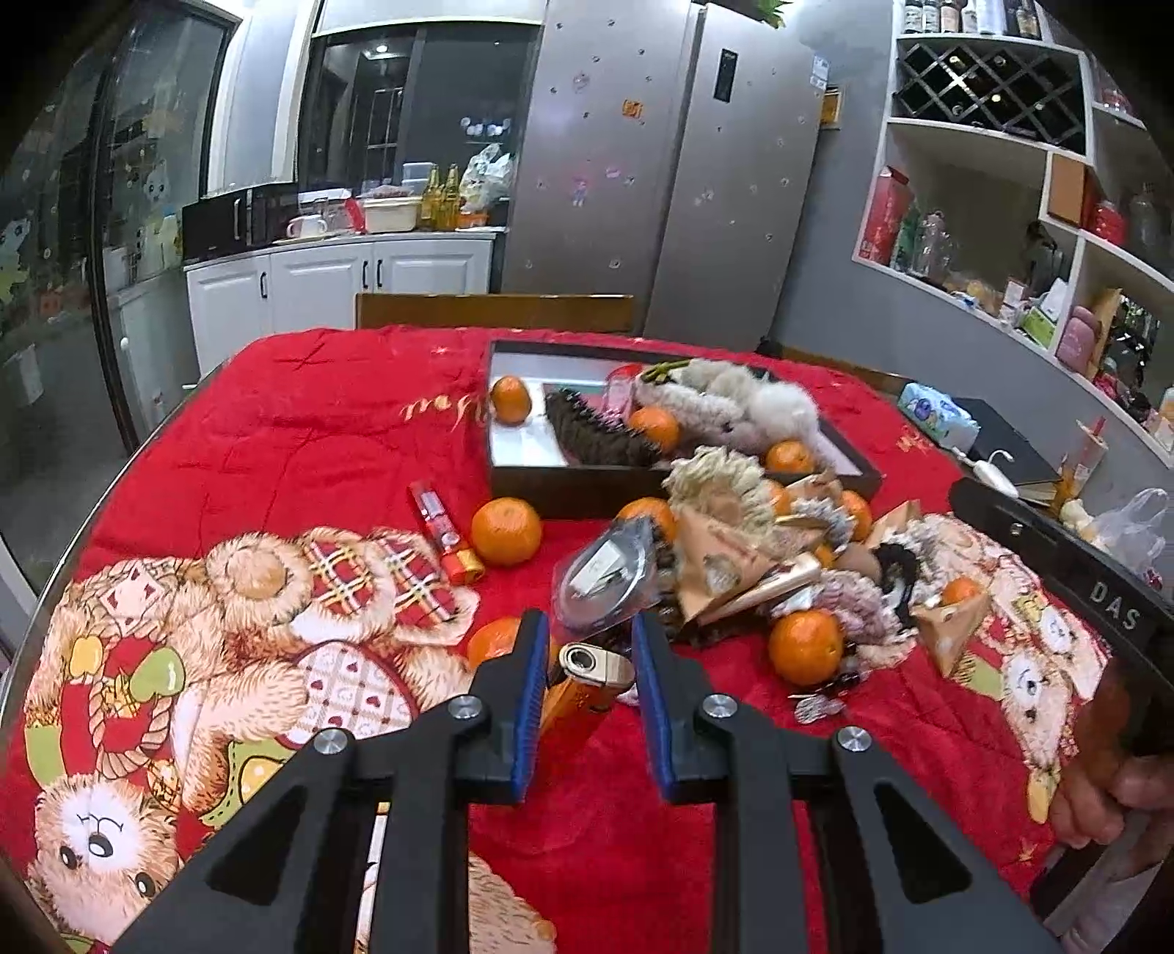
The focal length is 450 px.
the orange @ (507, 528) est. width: 4 cm
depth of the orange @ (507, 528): 23 cm
